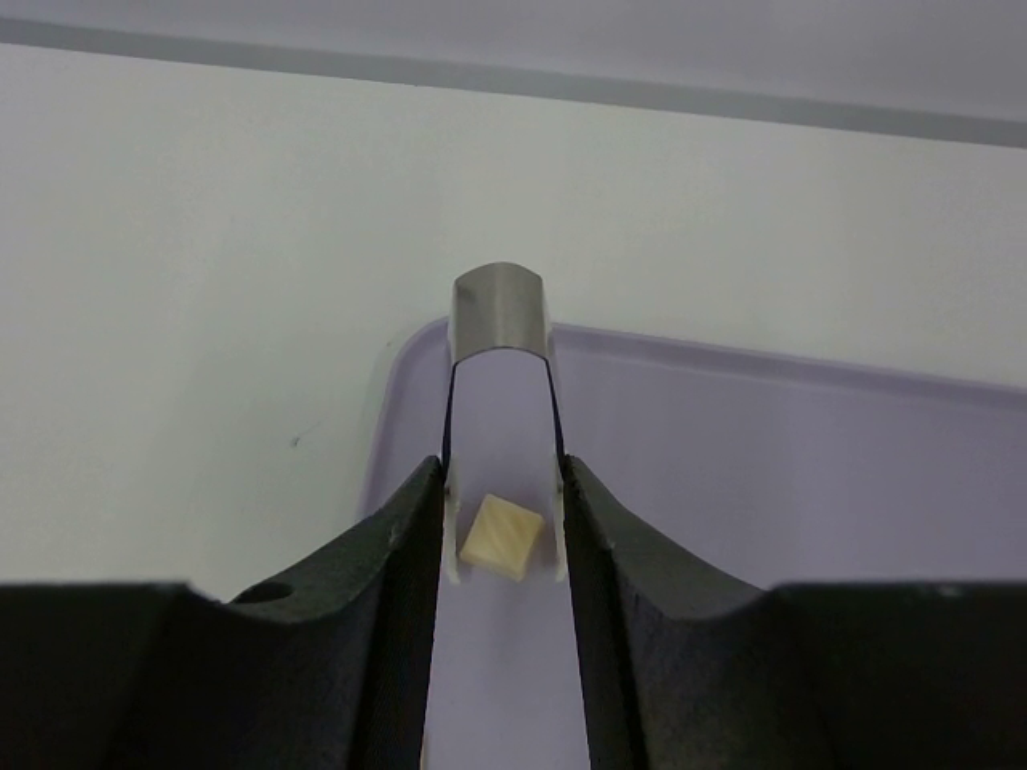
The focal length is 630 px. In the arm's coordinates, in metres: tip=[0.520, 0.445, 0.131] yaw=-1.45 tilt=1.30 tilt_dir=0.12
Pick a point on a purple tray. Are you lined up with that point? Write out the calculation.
Purple tray: pixel (790, 469)
Spot straight below the gripper: (503, 554)
Error right in the picture ≈ 0.120 m
Error up in the picture ≈ 0.033 m
Picture right, in the arm's axes = (cos(yaw), sin(yaw)) = (cos(-1.45), sin(-1.45)) = (0.121, -0.993)
Picture up, in the arm's axes = (-sin(yaw), cos(yaw)) = (0.993, 0.121)
Move = error right · picture right + error up · picture up = 0.120 · (0.121, -0.993) + 0.033 · (0.993, 0.121) = (0.047, -0.115) m
Goal = tip + move = (0.520, 0.445) + (0.047, -0.115) = (0.567, 0.330) m
Distance to move = √(0.047² + (-0.115)²) = 0.124 m
Lined up (within 0.02 m)? 0.124 ≥ 0.02, so no
